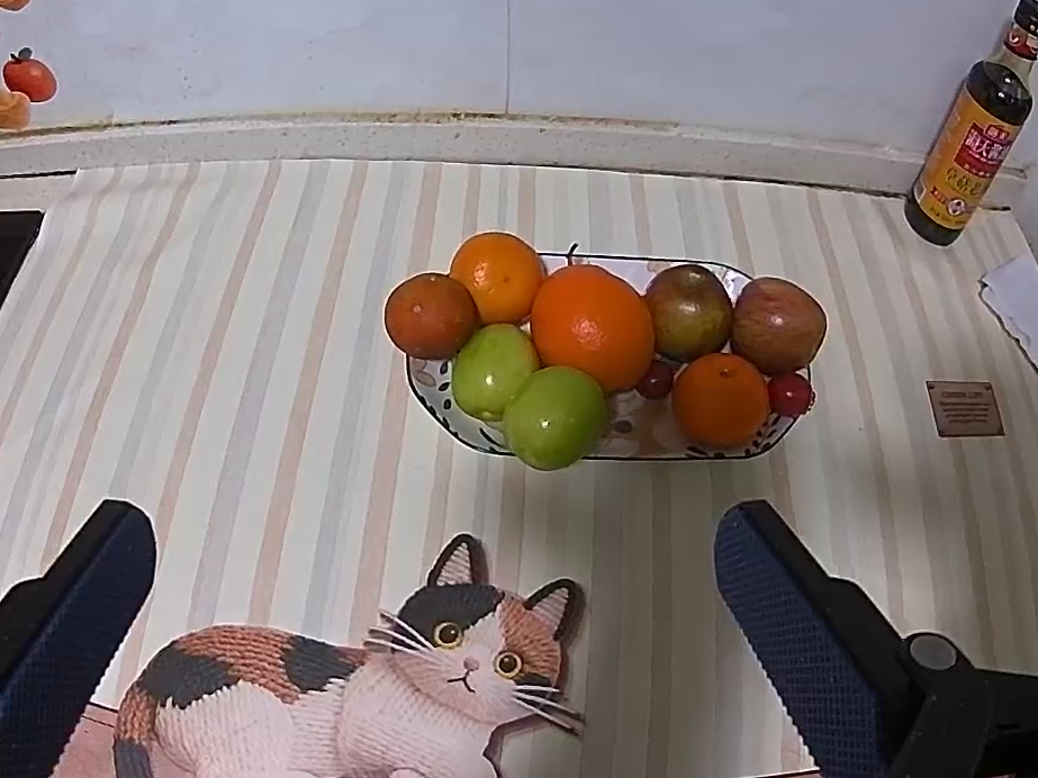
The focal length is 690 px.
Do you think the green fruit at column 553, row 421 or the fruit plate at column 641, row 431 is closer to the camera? green fruit
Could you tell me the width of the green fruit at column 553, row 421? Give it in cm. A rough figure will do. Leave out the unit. 5
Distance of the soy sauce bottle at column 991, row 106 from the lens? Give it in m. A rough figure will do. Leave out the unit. 0.39
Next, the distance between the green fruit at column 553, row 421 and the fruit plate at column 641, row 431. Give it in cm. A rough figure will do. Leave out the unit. 9
